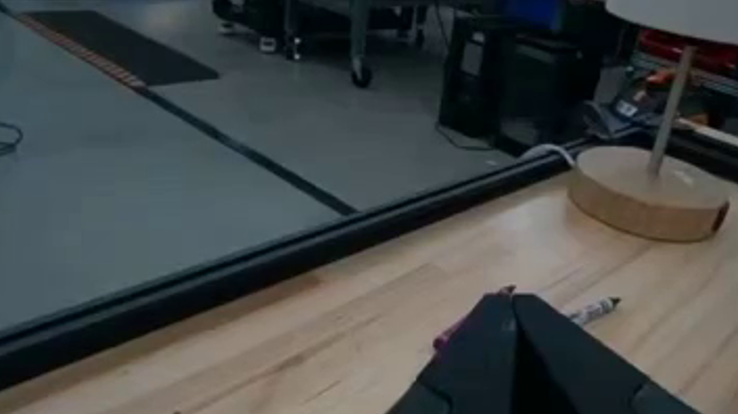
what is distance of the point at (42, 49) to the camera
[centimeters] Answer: 371.7 centimeters
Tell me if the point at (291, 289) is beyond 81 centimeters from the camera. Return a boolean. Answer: false
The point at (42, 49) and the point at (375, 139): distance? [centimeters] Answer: 188.2 centimeters
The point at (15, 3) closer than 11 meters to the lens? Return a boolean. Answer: true
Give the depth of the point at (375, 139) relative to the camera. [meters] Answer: 3.093 meters
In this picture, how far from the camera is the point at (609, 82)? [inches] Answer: 126.3 inches
